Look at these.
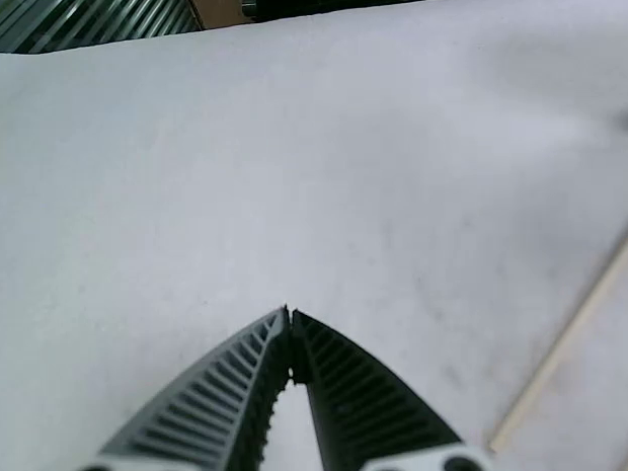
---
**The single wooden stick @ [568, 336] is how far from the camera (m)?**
0.208 meters

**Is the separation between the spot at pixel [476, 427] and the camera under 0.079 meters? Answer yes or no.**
No

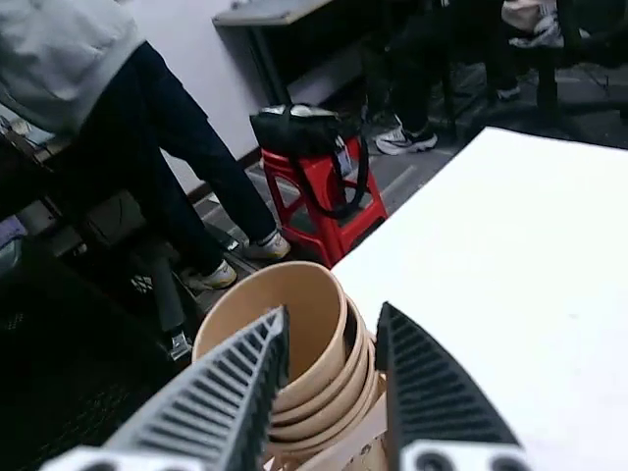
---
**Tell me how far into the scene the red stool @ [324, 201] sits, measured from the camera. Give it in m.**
1.506 meters

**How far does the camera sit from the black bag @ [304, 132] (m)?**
1.380 meters

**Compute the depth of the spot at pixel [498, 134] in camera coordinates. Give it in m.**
0.603 meters

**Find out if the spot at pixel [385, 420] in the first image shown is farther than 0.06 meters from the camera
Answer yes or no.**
Yes

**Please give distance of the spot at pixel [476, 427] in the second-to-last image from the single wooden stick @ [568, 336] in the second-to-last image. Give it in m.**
0.060 meters

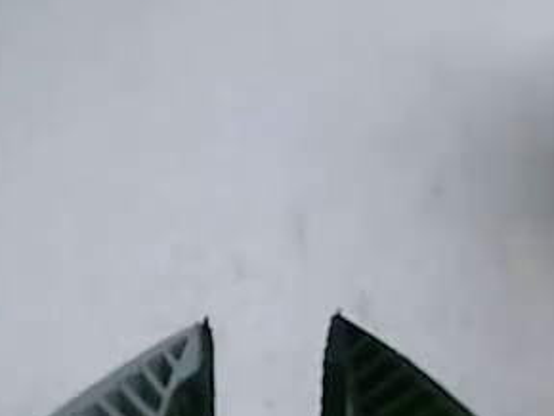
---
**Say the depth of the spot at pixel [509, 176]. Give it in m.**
0.263 meters

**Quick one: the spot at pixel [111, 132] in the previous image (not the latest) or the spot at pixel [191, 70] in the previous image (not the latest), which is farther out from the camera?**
The spot at pixel [191, 70] in the previous image (not the latest)

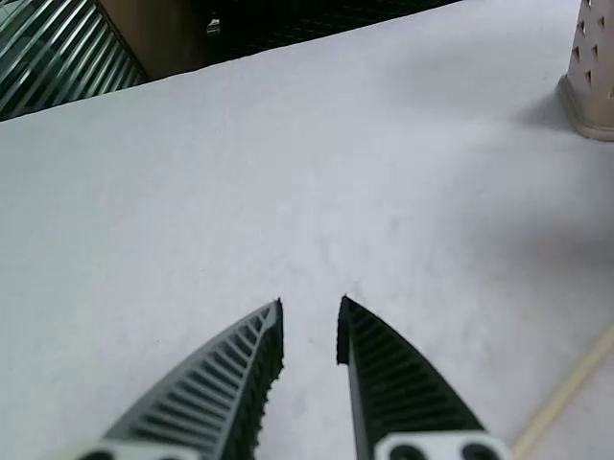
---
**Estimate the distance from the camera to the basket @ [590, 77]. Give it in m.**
0.259 meters

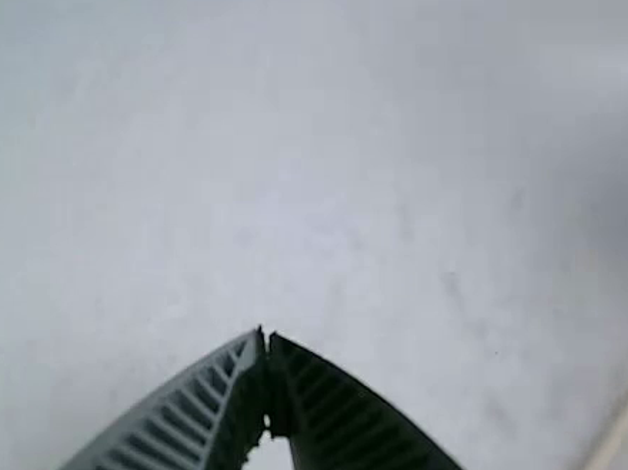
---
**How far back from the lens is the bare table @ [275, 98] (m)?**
0.334 meters

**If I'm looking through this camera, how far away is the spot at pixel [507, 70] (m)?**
0.303 meters

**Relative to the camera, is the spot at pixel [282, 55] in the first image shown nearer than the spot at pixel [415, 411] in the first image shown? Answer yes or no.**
No

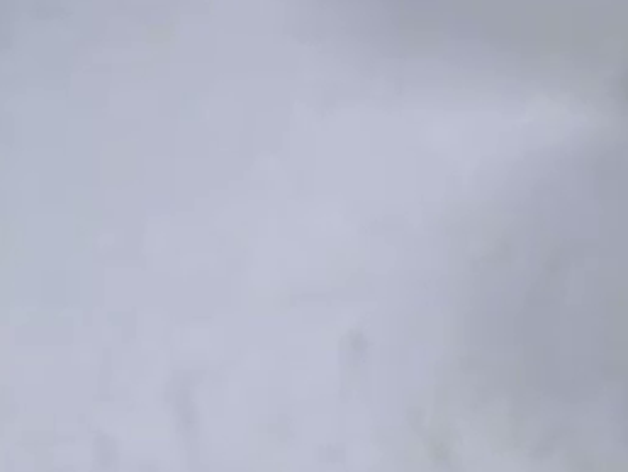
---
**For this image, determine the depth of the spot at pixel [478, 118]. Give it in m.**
0.329 meters

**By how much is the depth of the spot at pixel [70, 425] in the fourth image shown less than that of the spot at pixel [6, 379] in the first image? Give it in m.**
0.043 meters

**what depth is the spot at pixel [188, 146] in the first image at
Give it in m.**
0.371 meters

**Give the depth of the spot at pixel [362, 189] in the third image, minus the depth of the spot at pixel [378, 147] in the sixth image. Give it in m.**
-0.053 meters

